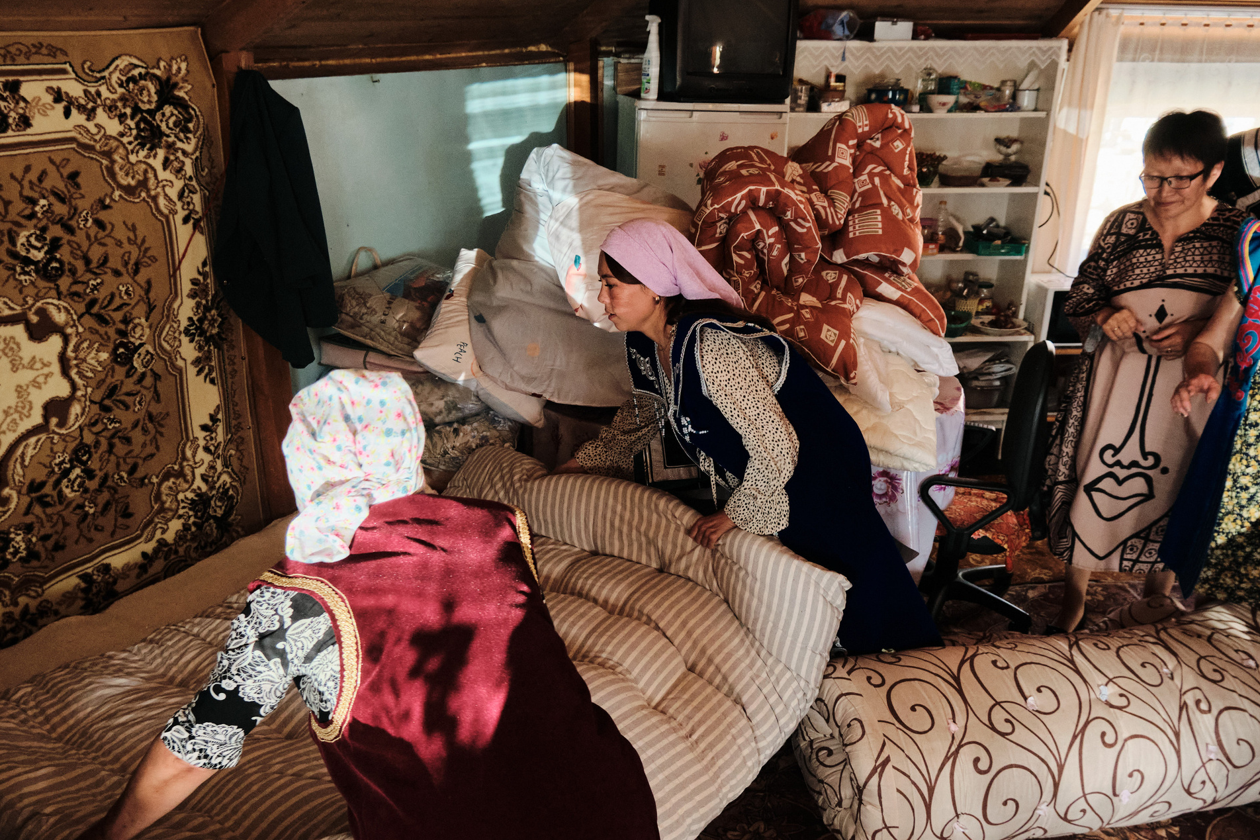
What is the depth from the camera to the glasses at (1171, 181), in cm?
293.0
